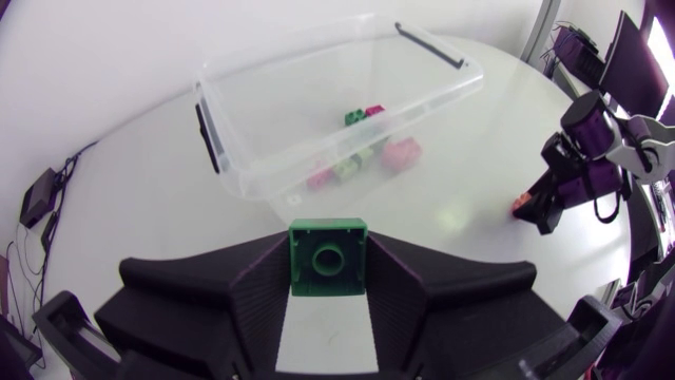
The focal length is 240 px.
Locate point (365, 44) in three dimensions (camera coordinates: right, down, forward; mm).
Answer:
(56, -188, 315)

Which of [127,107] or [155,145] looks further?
[127,107]

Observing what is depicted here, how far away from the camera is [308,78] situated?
12.37 inches

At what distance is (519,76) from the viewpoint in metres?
0.531

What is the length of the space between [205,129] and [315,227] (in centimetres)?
13.9

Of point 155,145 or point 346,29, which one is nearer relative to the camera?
point 346,29

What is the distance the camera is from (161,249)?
0.279 metres

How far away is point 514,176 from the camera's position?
0.335 m

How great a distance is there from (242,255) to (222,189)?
306mm

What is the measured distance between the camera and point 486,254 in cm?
26.7

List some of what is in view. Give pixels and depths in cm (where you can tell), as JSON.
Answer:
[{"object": "clear container", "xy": [215, 125]}, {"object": "green brick", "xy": [328, 257], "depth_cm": 9.6}]

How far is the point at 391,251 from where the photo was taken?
0.068 meters

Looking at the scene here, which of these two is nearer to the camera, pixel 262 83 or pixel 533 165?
pixel 262 83

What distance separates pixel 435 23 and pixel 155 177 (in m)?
0.885

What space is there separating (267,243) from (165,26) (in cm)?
53.0

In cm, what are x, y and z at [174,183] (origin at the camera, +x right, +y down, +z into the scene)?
(-25.7, 1.8, 34.3)

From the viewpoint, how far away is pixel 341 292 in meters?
0.095

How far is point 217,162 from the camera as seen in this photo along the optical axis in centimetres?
15.5
